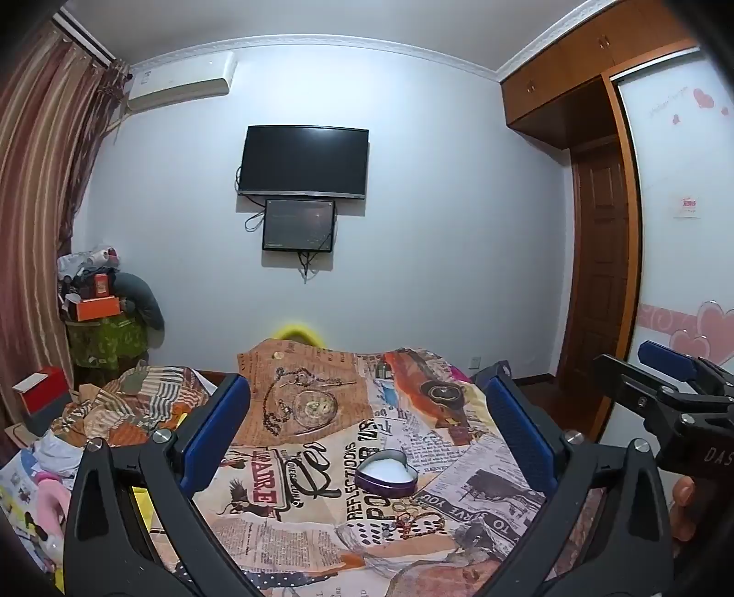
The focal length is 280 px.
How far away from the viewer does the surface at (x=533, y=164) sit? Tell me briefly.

Roughly 1.76 metres from the viewpoint.

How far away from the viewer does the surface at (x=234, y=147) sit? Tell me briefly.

Roughly 1.41 metres from the viewpoint.

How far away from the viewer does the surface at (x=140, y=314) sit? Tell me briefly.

Roughly 1.30 metres from the viewpoint.

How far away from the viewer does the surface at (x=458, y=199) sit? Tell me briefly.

Roughly 1.69 metres from the viewpoint.

